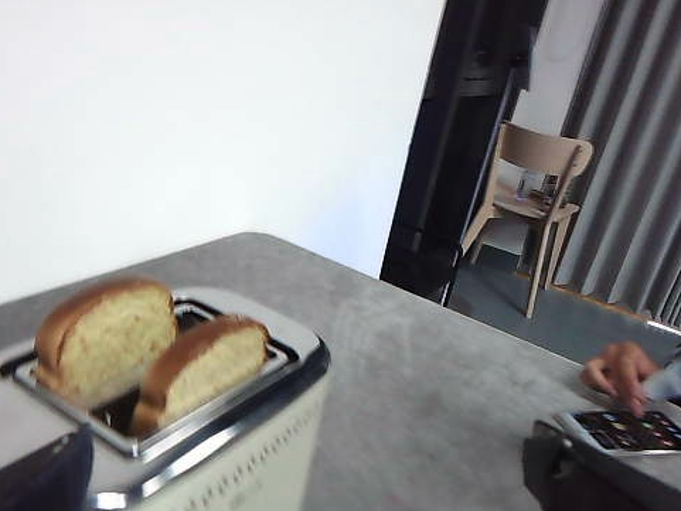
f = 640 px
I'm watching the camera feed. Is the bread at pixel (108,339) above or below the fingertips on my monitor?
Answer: above
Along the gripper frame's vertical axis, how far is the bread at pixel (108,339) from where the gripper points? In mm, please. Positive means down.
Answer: 87
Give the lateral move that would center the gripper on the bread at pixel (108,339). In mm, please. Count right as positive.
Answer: -131
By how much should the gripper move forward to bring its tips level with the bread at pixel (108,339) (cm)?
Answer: 27.5
